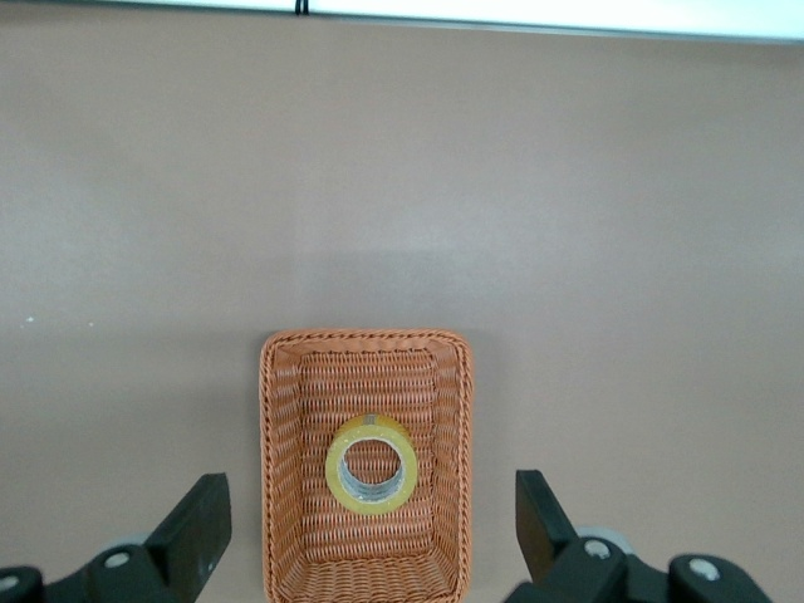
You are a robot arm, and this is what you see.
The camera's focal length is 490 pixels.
Width-wise, the tape comes in at 4.3 in.
The camera's distance to the tape comes out to 23.3 in.
